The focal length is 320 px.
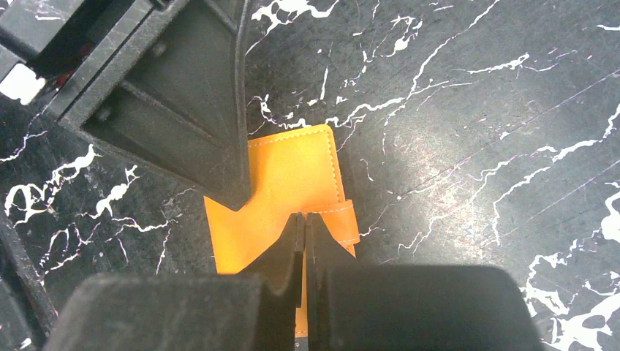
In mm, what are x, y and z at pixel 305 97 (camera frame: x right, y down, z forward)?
(-3, -45, 176)

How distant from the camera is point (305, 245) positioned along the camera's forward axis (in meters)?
0.101

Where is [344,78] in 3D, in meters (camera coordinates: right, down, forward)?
(0.018, -0.054, 0.171)

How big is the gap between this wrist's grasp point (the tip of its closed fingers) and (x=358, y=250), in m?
0.040

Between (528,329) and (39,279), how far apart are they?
29.1cm

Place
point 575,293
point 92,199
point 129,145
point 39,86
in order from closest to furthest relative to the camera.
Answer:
point 39,86 → point 129,145 → point 575,293 → point 92,199

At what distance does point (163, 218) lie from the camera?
7.77 inches

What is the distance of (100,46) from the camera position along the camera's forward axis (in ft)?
0.300

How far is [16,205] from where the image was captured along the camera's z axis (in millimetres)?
224

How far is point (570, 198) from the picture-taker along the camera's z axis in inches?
5.85

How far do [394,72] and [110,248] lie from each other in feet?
0.678

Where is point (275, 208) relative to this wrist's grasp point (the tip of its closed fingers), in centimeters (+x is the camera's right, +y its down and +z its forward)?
(-1.6, -0.4, 1.2)

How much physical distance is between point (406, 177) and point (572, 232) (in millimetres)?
81

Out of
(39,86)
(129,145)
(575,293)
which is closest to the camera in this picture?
(39,86)

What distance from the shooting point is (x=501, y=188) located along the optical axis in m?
0.155

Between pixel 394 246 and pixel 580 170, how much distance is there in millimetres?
94

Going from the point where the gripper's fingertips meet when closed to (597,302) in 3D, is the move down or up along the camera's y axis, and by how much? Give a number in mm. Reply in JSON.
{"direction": "down", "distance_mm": 39}

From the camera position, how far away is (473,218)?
0.158 m

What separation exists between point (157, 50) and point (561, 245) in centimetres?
19.1

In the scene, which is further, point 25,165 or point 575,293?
point 25,165

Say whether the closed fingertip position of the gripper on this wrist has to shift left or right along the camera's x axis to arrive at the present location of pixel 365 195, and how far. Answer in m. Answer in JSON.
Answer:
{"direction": "right", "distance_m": 0.031}

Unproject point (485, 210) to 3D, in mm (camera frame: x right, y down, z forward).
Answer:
(87, 16, 157)

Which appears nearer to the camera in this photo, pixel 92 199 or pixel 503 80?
pixel 503 80

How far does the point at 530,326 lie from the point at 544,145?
0.154 m

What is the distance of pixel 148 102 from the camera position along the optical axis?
4.21 inches

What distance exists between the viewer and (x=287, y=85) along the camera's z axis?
0.584 ft

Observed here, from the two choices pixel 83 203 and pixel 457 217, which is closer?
pixel 457 217
